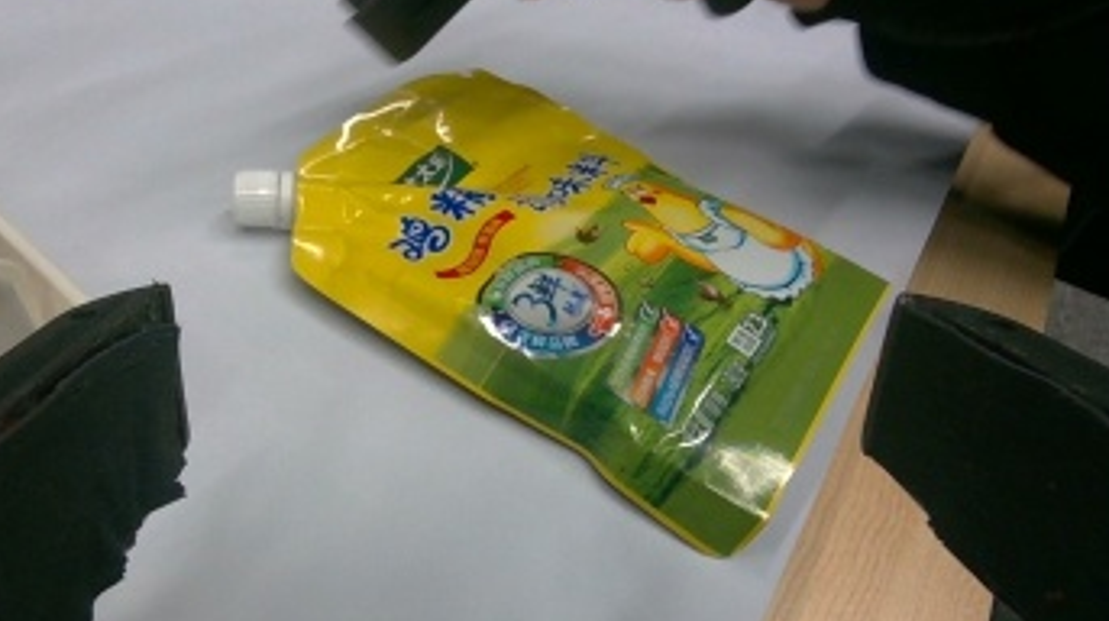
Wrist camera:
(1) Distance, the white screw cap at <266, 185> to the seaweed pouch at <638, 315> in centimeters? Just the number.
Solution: 13.3
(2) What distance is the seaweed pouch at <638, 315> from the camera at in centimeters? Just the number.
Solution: 20.4
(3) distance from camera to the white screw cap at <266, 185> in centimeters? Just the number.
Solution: 24.3
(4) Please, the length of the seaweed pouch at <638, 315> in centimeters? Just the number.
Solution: 18.9
